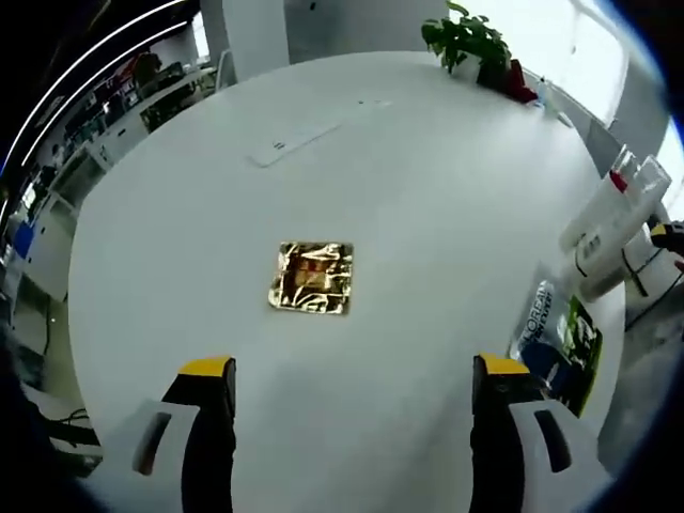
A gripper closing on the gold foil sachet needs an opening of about 0.061 meters.
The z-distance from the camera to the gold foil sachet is 0.179 meters.
